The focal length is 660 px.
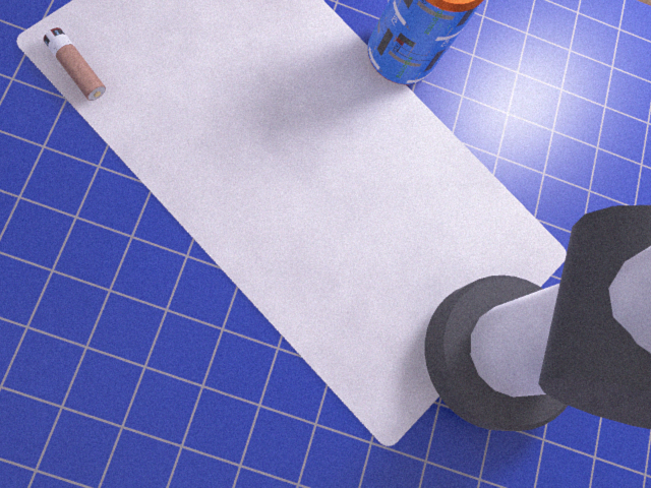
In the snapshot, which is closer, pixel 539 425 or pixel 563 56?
pixel 539 425

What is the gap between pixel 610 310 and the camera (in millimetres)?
360

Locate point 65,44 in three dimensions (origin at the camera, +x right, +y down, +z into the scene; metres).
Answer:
(-0.216, -0.166, 0.539)

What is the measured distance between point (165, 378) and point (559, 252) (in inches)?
14.35

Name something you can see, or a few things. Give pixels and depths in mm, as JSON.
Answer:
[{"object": "battery", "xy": [74, 64], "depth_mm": 536}]

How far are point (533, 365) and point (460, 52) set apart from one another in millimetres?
332

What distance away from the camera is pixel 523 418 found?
1.722 feet

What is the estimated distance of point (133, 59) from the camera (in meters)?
0.57

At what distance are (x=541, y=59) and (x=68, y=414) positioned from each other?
540mm

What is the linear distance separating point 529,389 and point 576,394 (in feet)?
0.33

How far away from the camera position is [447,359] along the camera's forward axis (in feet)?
1.72

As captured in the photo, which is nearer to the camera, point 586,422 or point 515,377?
point 515,377

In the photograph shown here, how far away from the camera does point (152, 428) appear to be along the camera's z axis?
1.624 feet

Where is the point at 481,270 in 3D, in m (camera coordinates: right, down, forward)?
(0.136, 0.024, 0.589)

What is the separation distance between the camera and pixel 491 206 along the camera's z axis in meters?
0.61

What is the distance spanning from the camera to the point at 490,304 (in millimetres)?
544

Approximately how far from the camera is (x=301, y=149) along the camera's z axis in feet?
1.91
